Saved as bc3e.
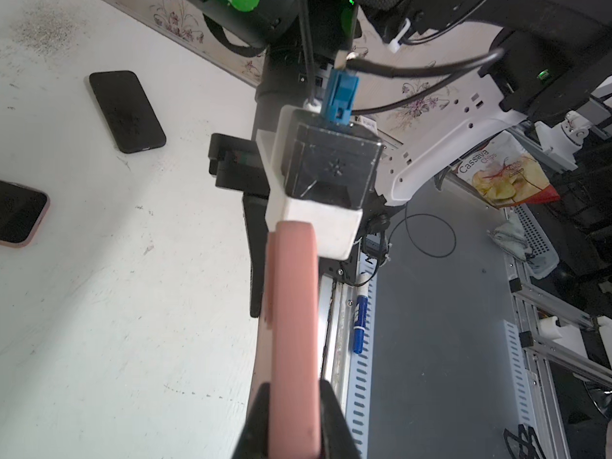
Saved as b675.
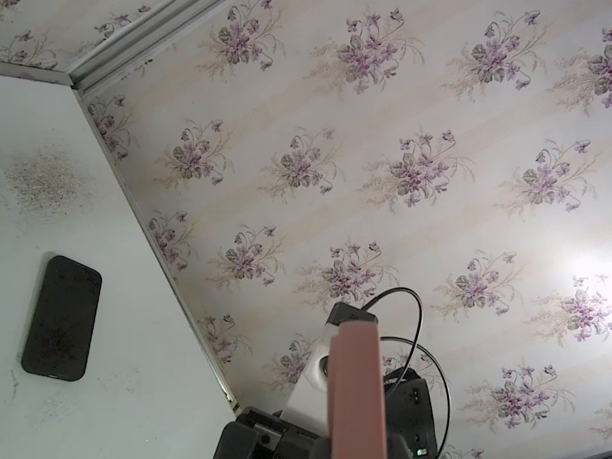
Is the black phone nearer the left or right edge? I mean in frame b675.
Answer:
left
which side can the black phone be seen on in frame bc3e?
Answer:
left
